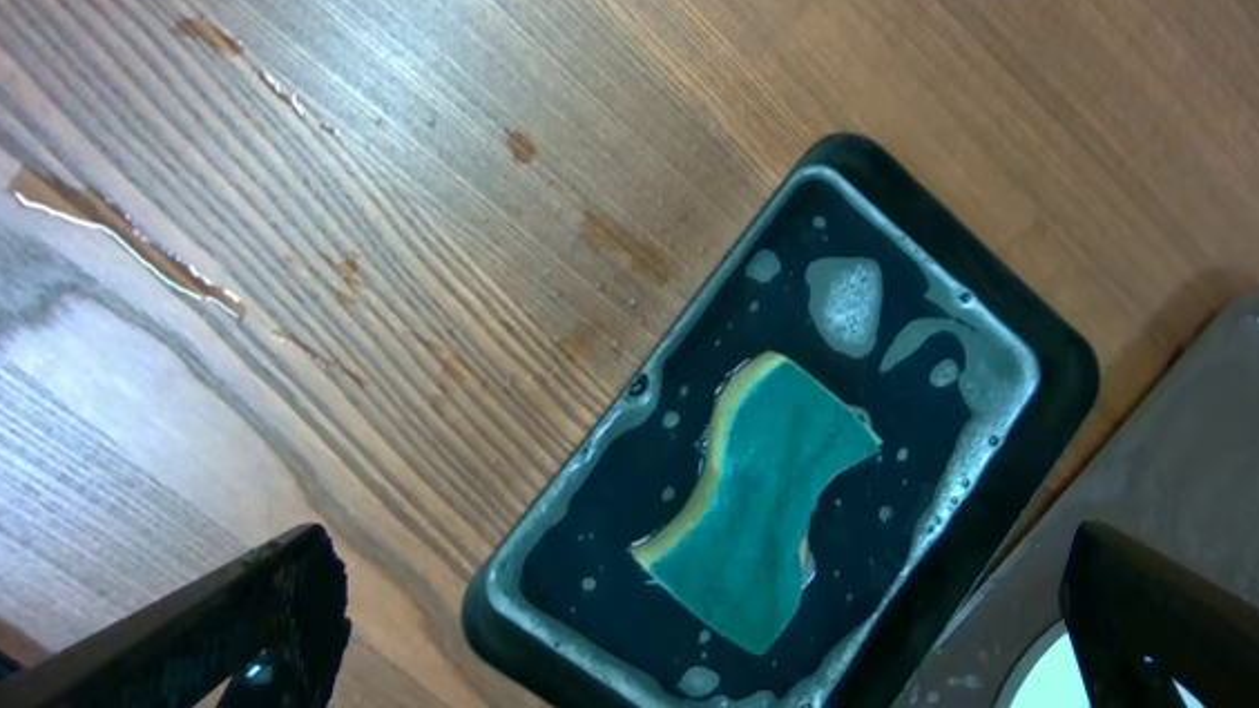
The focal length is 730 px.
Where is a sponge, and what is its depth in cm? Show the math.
Pixel: (757, 496)
Endpoints: (694, 613), (824, 387)
Apparent size = √((824 - 694)² + (613 - 387)²) = 261 px
True size ≈ 12.0 cm
Depth = focal length × true size / apparent size = 730 × 12.0 / 261 = 33.6 cm
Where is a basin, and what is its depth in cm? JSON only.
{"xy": [1039, 360], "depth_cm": 37.5}
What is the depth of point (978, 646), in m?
0.371
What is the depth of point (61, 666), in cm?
6.1
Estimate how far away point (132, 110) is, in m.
0.285
